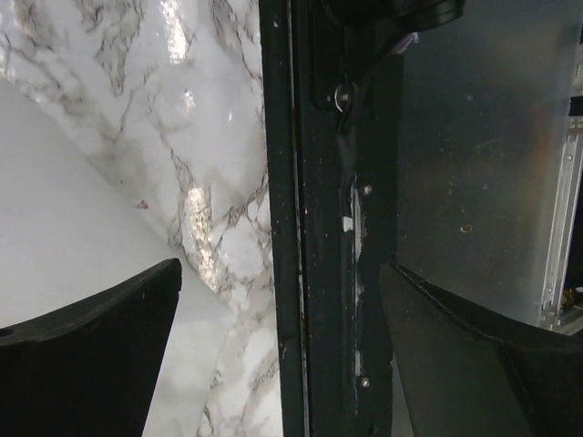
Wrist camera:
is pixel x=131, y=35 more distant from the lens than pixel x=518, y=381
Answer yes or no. Yes.
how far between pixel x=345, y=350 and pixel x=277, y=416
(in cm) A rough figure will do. 10
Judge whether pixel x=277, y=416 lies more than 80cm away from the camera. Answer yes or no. No.
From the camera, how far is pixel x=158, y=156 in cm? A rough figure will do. 27
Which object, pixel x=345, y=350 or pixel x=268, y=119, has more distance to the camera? pixel x=345, y=350
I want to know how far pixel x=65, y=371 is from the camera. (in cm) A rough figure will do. 8
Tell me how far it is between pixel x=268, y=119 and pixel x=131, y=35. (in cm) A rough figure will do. 12
